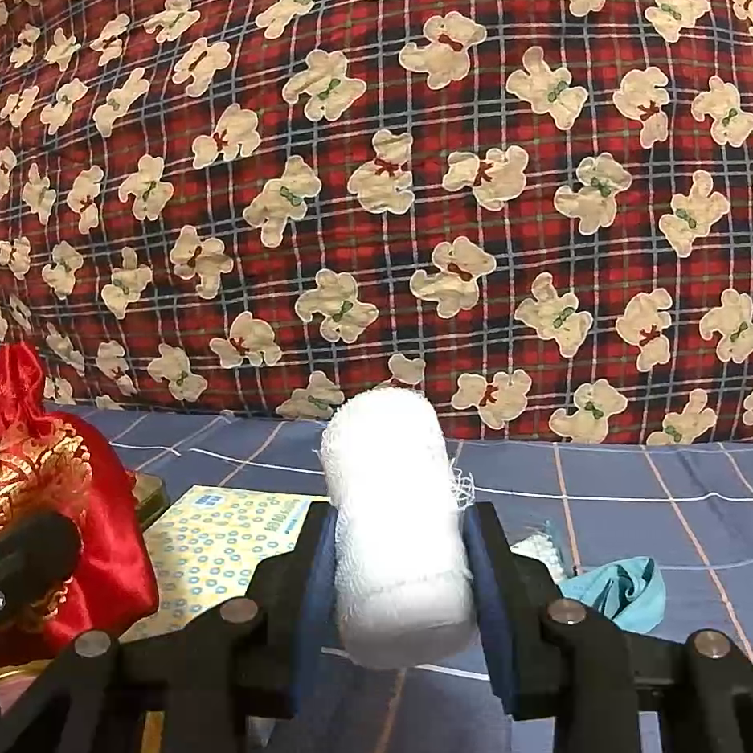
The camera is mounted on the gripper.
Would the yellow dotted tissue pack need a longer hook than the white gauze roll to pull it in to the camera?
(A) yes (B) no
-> A
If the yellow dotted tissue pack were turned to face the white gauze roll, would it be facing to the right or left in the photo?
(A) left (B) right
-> B
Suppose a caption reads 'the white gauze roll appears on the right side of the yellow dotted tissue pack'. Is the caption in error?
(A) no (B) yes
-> A
